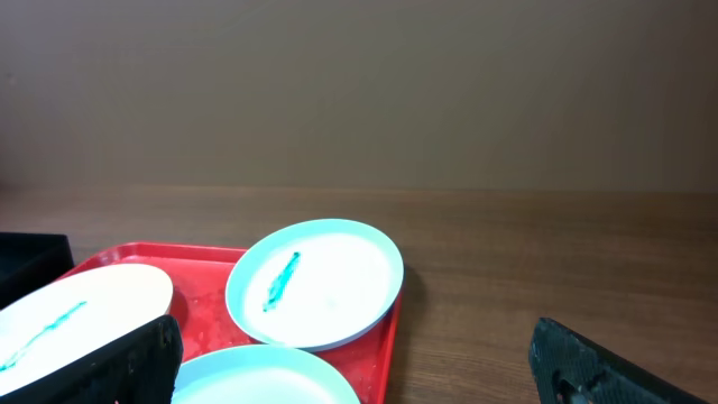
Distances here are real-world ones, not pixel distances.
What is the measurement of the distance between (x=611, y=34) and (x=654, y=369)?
413 millimetres

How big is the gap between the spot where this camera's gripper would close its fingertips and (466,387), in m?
0.232

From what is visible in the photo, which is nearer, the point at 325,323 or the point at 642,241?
the point at 325,323

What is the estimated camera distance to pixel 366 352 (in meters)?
0.314

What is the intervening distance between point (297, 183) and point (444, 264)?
1.112 feet

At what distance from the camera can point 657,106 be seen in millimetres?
497

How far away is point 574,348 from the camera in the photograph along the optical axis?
77 mm

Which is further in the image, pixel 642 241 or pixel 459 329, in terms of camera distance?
pixel 642 241

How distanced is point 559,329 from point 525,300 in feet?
1.028

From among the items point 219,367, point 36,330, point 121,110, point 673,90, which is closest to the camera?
point 219,367

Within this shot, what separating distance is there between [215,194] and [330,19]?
366 millimetres

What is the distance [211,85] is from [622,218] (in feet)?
2.168

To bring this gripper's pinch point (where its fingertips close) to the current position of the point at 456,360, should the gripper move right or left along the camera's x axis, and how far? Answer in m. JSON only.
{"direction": "right", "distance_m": 0.084}

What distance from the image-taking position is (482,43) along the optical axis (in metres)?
0.509

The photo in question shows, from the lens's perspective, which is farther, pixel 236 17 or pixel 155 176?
pixel 155 176

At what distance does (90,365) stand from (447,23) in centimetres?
55.1

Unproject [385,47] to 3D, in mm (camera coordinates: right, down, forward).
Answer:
(44, -227, 538)

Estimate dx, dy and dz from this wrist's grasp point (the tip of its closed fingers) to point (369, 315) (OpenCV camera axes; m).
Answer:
(0.013, 0.073, 0.245)

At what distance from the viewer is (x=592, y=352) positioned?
7.2 cm

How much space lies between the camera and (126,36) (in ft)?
2.018

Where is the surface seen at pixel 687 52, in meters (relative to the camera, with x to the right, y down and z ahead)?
(0.427, -0.191, 0.466)

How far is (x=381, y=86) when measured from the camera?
22.20 inches

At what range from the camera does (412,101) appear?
0.564 meters

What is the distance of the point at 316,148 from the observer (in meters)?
0.633

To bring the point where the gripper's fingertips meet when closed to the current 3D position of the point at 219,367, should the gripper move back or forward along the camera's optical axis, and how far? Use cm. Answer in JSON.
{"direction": "forward", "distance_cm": 20.1}

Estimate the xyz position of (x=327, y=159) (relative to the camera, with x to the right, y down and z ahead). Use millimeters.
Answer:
(-50, -71, 638)

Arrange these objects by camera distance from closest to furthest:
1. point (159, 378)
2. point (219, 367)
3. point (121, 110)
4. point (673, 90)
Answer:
point (159, 378) → point (219, 367) → point (673, 90) → point (121, 110)
